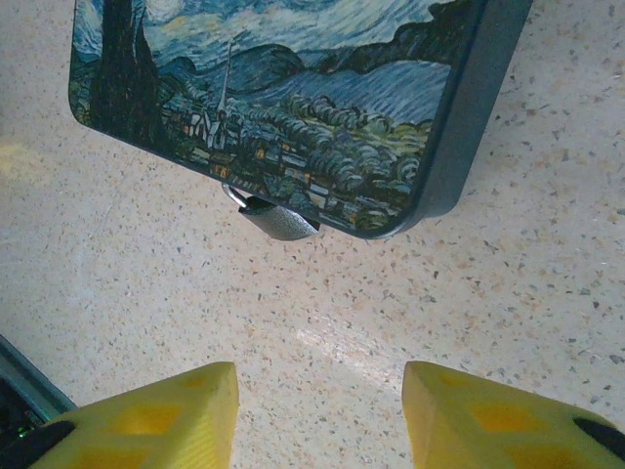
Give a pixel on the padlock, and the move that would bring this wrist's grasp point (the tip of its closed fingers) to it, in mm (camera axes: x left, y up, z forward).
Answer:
(278, 217), offset (18, 45, 90)

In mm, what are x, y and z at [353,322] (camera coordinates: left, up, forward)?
(-20, -43, 196)

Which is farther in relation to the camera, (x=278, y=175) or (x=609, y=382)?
(x=609, y=382)

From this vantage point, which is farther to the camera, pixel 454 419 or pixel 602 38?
pixel 602 38

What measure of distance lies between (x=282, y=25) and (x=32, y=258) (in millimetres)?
383

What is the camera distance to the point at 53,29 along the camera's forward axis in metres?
0.314

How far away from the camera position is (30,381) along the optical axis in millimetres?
403

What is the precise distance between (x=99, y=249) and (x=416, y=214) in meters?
0.291

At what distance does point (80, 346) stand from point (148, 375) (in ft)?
0.322

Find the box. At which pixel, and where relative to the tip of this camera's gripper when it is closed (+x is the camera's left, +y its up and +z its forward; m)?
(293, 98), offset (0.008, 0.077, 0.022)

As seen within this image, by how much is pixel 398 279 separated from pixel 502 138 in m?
0.075

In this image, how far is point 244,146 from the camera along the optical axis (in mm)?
126

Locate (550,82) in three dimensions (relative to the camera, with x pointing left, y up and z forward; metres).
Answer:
(-0.089, 0.059, 0.143)

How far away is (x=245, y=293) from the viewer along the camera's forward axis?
0.232 meters

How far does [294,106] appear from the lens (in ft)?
0.377

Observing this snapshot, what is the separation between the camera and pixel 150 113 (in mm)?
149

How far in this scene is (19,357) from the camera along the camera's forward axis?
16.26 inches

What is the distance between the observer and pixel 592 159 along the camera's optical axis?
0.455 ft
